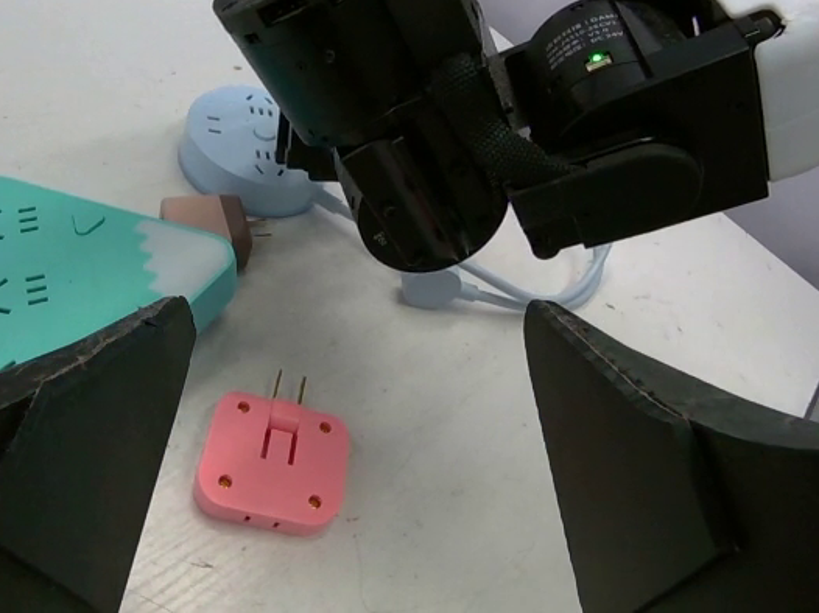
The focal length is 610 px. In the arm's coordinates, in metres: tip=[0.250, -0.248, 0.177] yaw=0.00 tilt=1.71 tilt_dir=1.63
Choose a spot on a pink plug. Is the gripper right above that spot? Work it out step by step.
Pink plug: pixel (273, 465)
Going straight down, the gripper lands at: (220, 557)
Gap right in the picture ≈ 0.012 m
Gap up in the picture ≈ 0.035 m
Picture right, in the arm's axes = (cos(yaw), sin(yaw)) = (cos(0.00), sin(0.00)) = (1.000, 0.000)
Picture up, in the arm's axes = (-sin(yaw), cos(yaw)) = (0.000, 1.000)
Move = gap right · picture right + gap up · picture up = 0.012 · (1.000, 0.000) + 0.035 · (0.000, 1.000) = (0.012, 0.035) m
Target = tip + move = (0.250, -0.248) + (0.012, 0.035) = (0.262, -0.213) m
Distance to move = √(0.012² + 0.035²) = 0.037 m
Lined up (within 0.02 m)? 0.037 ≥ 0.02, so no
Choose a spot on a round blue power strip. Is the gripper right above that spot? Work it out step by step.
Round blue power strip: pixel (231, 129)
Going straight down, the gripper lands at: (220, 557)
Gap right in the picture ≈ -0.051 m
Gap up in the picture ≈ 0.242 m
Picture right, in the arm's axes = (cos(yaw), sin(yaw)) = (cos(0.00), sin(0.00)) = (1.000, 0.000)
Picture up, in the arm's axes = (-sin(yaw), cos(yaw)) = (0.000, 1.000)
Move = gap right · picture right + gap up · picture up = -0.051 · (1.000, 0.000) + 0.242 · (0.000, 1.000) = (-0.051, 0.242) m
Target = tip + move = (0.250, -0.248) + (-0.051, 0.242) = (0.199, -0.006) m
Distance to move = √((-0.051)² + 0.242²) = 0.247 m
Lined up (within 0.02 m)? 0.247 ≥ 0.02, so no
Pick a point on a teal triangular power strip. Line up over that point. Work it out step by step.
Teal triangular power strip: pixel (58, 263)
Going straight down, the gripper lands at: (220, 557)
Gap right in the picture ≈ -0.102 m
Gap up in the picture ≈ 0.096 m
Picture right, in the arm's axes = (cos(yaw), sin(yaw)) = (cos(0.00), sin(0.00)) = (1.000, 0.000)
Picture up, in the arm's axes = (-sin(yaw), cos(yaw)) = (0.000, 1.000)
Move = gap right · picture right + gap up · picture up = -0.102 · (1.000, 0.000) + 0.096 · (0.000, 1.000) = (-0.102, 0.096) m
Target = tip + move = (0.250, -0.248) + (-0.102, 0.096) = (0.148, -0.152) m
Distance to move = √((-0.102)² + 0.096²) = 0.140 m
Lined up already (within 0.02 m)? 0.140 ≥ 0.02, so no
